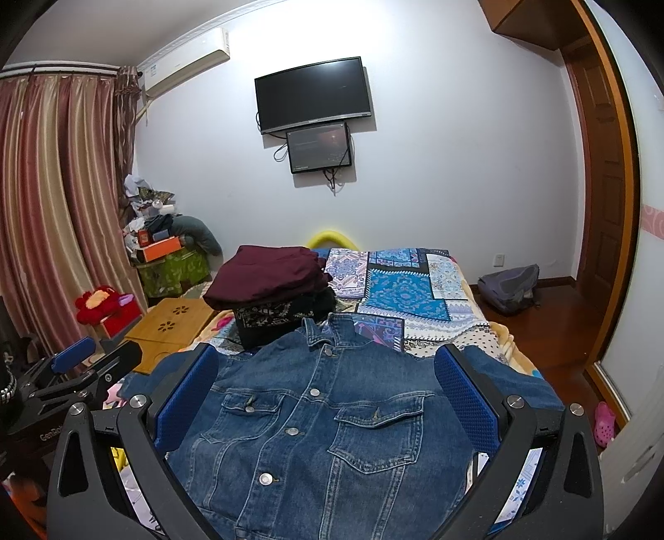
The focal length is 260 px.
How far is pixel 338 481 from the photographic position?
21.4 centimetres

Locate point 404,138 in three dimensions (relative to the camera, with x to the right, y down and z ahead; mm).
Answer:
(493, -851, 1383)

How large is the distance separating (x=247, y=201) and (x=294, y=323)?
136.9 centimetres

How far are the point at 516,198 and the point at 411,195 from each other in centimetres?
78.9

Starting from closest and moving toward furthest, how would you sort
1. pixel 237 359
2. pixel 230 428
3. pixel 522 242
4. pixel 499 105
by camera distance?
1. pixel 230 428
2. pixel 237 359
3. pixel 499 105
4. pixel 522 242

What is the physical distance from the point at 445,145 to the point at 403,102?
0.381 meters

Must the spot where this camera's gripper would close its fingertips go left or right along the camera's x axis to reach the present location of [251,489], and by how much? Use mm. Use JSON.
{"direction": "left", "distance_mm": 85}

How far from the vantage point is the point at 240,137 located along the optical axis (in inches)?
60.96

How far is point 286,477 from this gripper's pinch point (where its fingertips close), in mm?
220

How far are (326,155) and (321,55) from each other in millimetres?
749

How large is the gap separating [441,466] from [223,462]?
0.878 ft

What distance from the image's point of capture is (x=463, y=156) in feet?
4.413

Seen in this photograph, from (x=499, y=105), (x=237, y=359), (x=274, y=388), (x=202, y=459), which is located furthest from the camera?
(x=499, y=105)

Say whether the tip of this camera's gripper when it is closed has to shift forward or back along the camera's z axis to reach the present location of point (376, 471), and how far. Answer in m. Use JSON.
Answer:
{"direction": "forward", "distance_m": 0.085}

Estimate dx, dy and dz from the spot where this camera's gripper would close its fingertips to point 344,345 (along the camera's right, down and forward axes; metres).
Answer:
(0.038, 0.105, 0.375)

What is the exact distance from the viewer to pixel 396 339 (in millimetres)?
564

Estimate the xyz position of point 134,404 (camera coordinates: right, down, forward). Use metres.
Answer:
(-0.064, 0.044, 0.061)

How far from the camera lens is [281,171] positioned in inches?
63.18

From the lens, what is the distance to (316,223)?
1.708 meters

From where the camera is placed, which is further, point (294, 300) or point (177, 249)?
point (177, 249)

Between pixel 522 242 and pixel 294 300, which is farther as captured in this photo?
pixel 522 242

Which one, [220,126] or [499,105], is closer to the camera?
[499,105]

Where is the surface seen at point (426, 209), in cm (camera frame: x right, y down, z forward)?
(65.6, -42.4, 153.4)

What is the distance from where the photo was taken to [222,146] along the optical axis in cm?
158.8

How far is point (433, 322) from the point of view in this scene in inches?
24.80

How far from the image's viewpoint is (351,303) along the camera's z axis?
72.0 centimetres

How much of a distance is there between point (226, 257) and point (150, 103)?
5.398 ft
